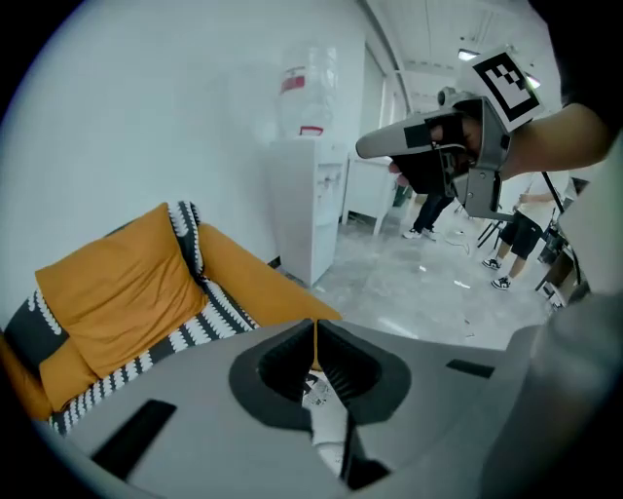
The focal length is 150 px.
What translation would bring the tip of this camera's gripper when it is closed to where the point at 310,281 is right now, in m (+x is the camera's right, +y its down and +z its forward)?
(-0.035, 0.173, 0.824)

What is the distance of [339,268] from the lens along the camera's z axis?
1.12 m

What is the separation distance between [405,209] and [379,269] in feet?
6.40

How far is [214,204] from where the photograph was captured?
1.848ft

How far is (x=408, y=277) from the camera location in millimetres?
1062

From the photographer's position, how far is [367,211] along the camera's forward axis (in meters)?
1.53

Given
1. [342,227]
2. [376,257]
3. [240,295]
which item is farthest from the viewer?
[342,227]

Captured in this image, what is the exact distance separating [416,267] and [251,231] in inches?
53.00

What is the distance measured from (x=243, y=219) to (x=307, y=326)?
742 mm

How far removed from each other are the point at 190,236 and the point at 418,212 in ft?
10.11

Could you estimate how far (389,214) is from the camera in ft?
6.97

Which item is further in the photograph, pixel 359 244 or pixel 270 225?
pixel 359 244

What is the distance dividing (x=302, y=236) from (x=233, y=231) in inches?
14.13

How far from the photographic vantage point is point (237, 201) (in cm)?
64.4

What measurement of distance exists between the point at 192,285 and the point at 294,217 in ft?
1.77

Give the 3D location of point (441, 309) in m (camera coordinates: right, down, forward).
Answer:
(0.891, 0.443, 0.792)

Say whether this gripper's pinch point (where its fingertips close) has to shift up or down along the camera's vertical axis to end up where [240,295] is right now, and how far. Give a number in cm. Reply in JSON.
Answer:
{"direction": "down", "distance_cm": 7.8}

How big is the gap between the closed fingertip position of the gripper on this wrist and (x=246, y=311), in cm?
34.7

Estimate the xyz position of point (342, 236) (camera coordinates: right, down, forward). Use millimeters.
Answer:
(295, -105, 1532)

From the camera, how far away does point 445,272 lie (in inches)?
43.21

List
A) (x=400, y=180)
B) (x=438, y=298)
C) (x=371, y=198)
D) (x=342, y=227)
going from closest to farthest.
(x=400, y=180)
(x=438, y=298)
(x=371, y=198)
(x=342, y=227)

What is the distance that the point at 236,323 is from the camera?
1.174 feet

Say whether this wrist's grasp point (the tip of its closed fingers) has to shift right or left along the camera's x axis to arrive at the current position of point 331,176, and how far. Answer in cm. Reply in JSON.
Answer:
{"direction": "right", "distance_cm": 7.4}

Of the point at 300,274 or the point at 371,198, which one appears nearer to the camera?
the point at 300,274

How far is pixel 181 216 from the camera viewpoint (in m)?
0.42

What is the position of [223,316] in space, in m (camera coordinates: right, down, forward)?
(-0.269, 0.207, 0.371)

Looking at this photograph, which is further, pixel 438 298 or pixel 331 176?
pixel 438 298
